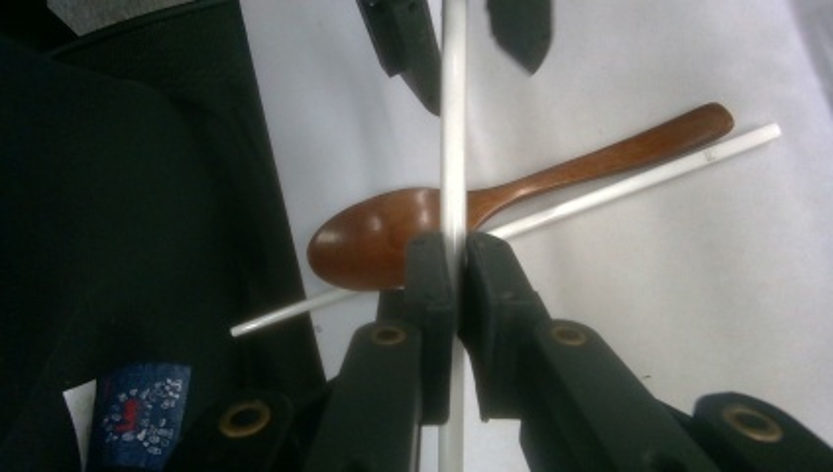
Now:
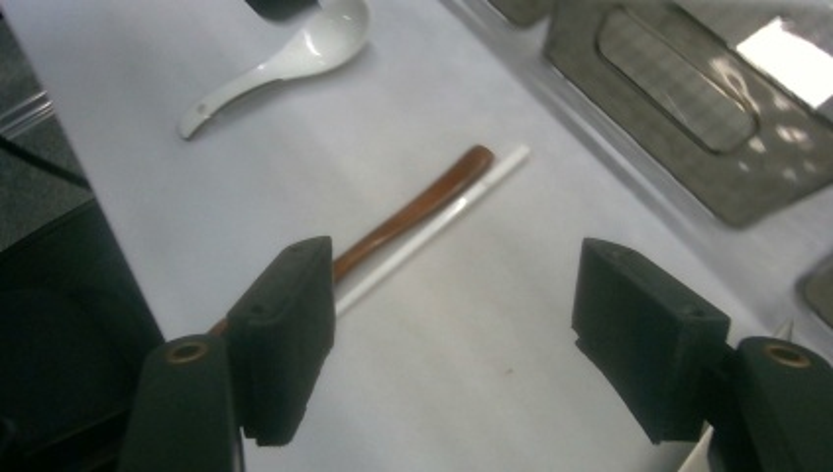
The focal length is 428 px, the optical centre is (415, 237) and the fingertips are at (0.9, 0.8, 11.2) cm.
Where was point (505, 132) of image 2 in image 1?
[755, 97]
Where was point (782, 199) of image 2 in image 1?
out of view
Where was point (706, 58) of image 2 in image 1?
out of view
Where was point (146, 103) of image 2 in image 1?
out of view
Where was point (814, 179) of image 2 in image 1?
out of view
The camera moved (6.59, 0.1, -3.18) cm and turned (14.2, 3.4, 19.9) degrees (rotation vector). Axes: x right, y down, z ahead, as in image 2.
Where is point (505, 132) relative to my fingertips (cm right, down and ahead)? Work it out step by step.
In image 1: (755, 97)
Lens distortion: small
Corrected for the turn = (755, 97) rotated by (-14.2, -3.4, -19.9) degrees = (651, 119)
Shift in x = 651 - 505 = 146 px
Pixels from centre = 651 - 415 = 236 px
Depth = (focal length * move right - pixels from centre * move ahead) / shift = (428 * 6.59 - 236 * (-3.18)) / 146 = (2820.52 - (-750.48)) / 146 = 3571 / 146 = 24.5 cm
Right of the camera = (x - centre x) * depth / focal length = (505 - 415) * 24.5 / 428 = 5.2 cm
Down from the camera = (y - centre y) * depth / focal length = (132 - 237) * 24.5 / 428 = -6.0 cm
From the fingertips = (right, down, depth) - fingertips = (5.2, -6.0, 24.5) - (0.9, 0.8, 11.2) = (4.3, -6.8, 13.3) cm
Between the fingers? no
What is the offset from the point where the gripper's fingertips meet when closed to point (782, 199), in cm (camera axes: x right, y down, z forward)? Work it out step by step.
In image 1: out of view, so can't triangulate
Depth ~ 18.2 cm
Right of the camera ~ 15.8 cm
Down from the camera ~ -1.6 cm
From the fingertips = (right, down, depth) - fingertips = (15.8, -1.6, 18.2) - (0.9, 0.8, 11.2) = (14.9, -2.4, 7.0) cm
Between the fingers? no
